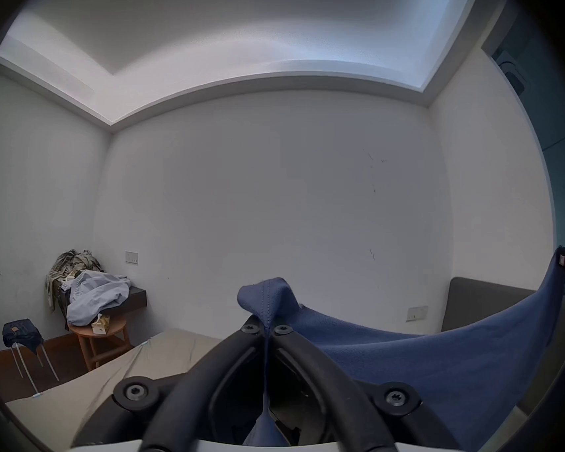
**Question:** What's the distance to the surface at (265, 82) from the camera position? (in m)
**Answer:** 1.16

**Question:** I want to know how far the surface at (143, 226) is from the camera. (in m)
**Answer:** 1.24

**Question:** Find the depth of the surface at (267, 101). (in m)
**Answer:** 1.24

